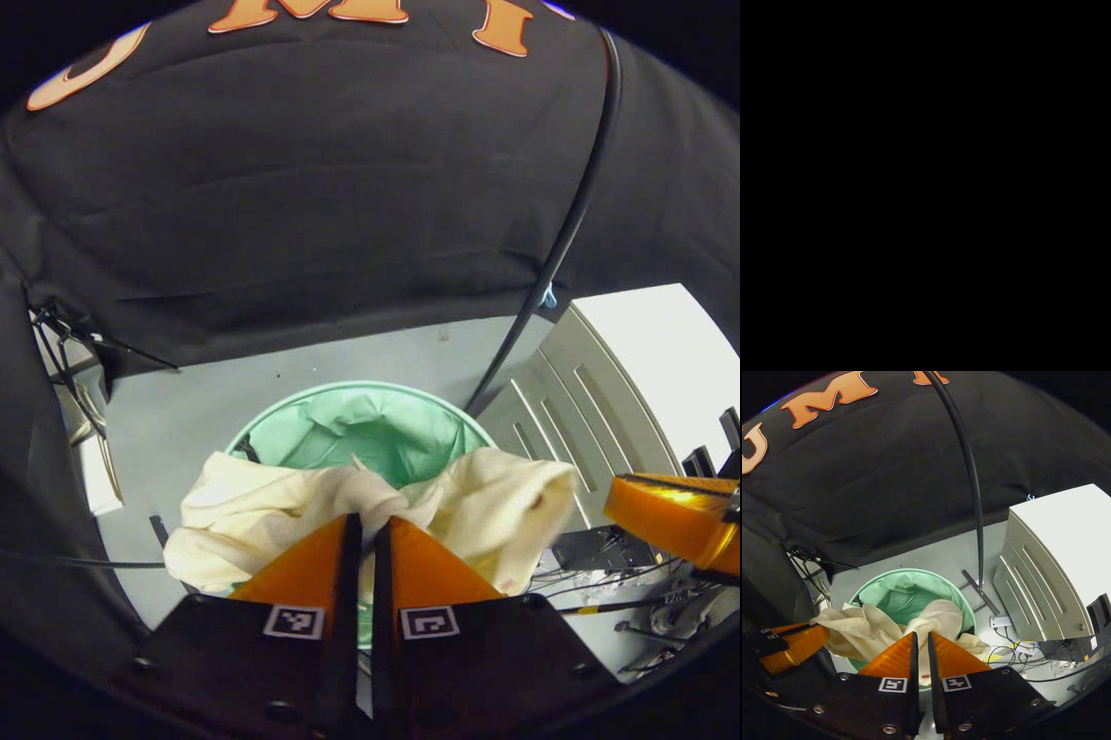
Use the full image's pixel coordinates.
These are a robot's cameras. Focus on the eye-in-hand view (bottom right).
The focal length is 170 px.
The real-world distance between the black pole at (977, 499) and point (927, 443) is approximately 43.3 centimetres.
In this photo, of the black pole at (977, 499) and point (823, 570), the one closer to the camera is the black pole at (977, 499).
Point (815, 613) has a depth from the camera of 93.6 centimetres.
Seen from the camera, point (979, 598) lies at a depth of 78.1 centimetres.
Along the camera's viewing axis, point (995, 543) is 96.5 centimetres out.
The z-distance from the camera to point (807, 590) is 92.8 centimetres.
